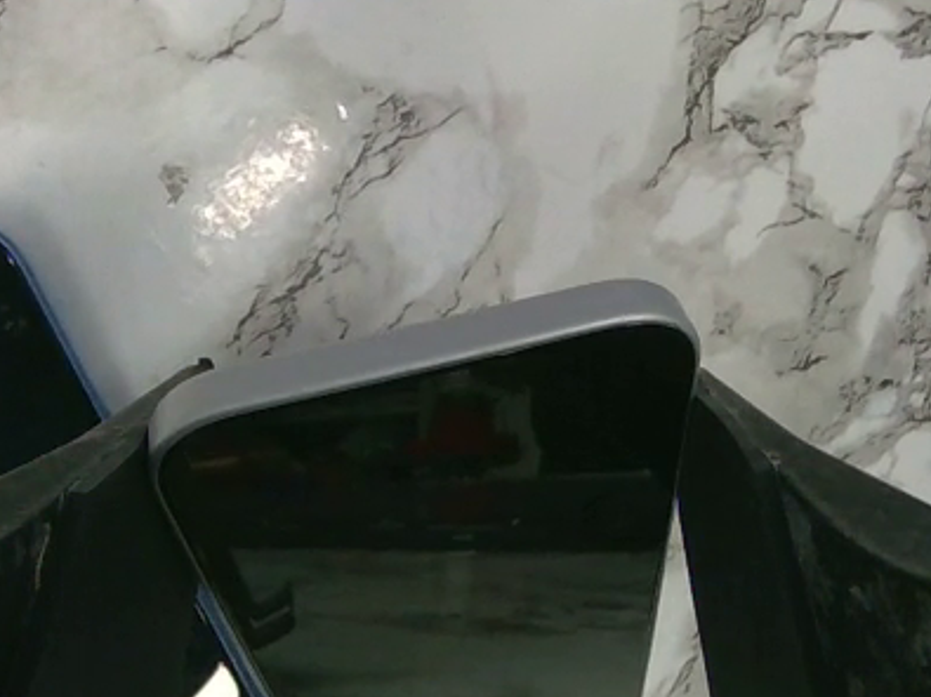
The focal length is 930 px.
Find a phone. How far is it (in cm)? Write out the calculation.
Pixel: (423, 514)
Edges: (207, 612), (672, 508)
Apparent size = √((672 - 207)² + (612 - 508)²) = 476 px
True size ≈ 6.9 cm
Depth = focal length · true size / apparent size = 930 · 6.9 / 476 = 13.5 cm
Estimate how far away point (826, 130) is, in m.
0.253
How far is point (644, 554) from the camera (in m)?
0.143
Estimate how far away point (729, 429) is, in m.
0.114
